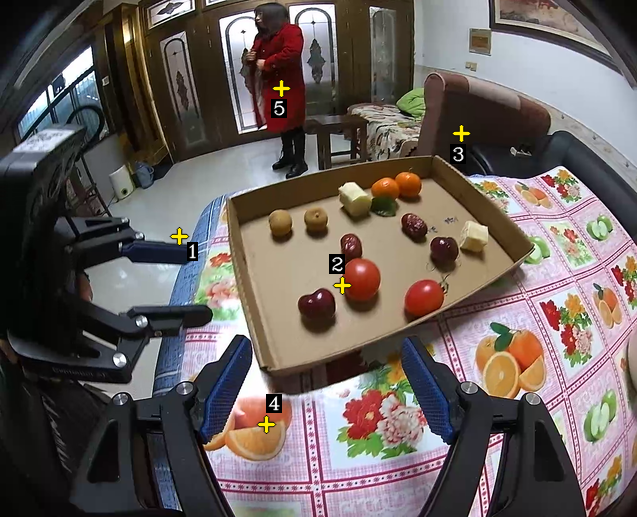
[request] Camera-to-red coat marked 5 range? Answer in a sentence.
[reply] I'd say 4.3 ft.
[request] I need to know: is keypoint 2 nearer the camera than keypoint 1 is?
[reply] Yes.
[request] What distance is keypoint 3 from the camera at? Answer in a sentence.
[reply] Its depth is about 3.4 ft.
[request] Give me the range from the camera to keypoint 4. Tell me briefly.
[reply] Roughly 0.5 ft.
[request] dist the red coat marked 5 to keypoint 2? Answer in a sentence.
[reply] It's about 5.6 ft.
